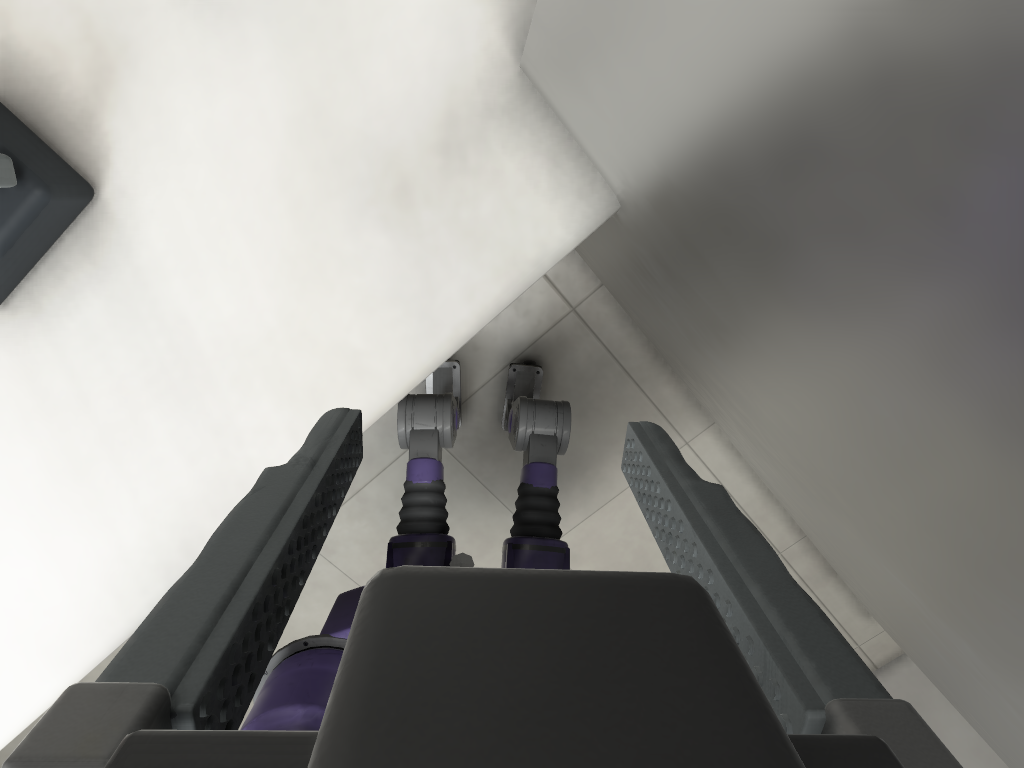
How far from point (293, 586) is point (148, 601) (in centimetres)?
50.4

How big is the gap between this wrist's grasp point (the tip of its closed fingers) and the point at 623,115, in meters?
0.167

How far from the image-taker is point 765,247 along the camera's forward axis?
0.210 meters

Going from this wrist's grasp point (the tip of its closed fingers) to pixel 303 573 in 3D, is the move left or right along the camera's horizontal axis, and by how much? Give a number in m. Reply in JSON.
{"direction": "left", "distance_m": 0.038}

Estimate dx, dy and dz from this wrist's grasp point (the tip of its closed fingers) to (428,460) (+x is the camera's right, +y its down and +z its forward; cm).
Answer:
(-13.1, 10.7, 70.8)

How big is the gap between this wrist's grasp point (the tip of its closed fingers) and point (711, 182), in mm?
133

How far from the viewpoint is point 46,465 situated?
1.431ft

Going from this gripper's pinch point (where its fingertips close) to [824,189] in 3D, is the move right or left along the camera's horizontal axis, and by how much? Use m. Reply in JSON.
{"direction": "right", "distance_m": 0.088}

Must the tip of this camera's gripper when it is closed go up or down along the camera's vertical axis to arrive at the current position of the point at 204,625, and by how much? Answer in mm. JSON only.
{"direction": "down", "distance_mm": 18}

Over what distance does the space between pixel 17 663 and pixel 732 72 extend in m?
0.719

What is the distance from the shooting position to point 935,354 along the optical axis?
156 millimetres

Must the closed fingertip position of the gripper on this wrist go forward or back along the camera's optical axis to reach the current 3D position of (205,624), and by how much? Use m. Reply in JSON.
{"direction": "back", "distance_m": 0.088}

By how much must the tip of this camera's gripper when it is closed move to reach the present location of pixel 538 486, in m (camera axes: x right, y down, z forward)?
(0.048, 0.149, 0.707)

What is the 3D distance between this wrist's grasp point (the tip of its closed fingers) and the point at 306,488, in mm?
64

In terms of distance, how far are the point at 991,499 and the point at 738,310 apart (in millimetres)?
156

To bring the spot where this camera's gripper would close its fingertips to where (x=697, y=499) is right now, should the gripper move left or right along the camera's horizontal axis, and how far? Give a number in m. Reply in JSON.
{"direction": "right", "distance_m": 0.048}

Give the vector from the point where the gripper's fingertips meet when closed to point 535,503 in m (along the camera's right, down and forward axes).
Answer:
(0.043, 0.175, 0.698)

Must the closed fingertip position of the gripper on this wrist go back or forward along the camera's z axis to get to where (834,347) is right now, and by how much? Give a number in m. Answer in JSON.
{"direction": "forward", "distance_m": 0.056}

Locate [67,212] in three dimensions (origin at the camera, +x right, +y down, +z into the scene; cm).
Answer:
(-29.3, -11.3, 35.5)

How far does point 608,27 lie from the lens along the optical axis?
18.8cm
